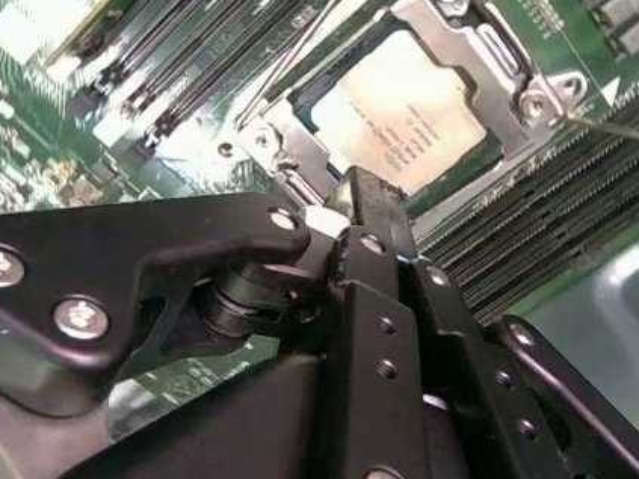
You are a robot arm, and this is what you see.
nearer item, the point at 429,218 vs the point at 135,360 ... The point at 135,360.
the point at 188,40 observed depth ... 0.177 meters.
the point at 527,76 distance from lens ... 0.183 meters.
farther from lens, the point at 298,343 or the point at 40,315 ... The point at 298,343.
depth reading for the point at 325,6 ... 0.174 meters.
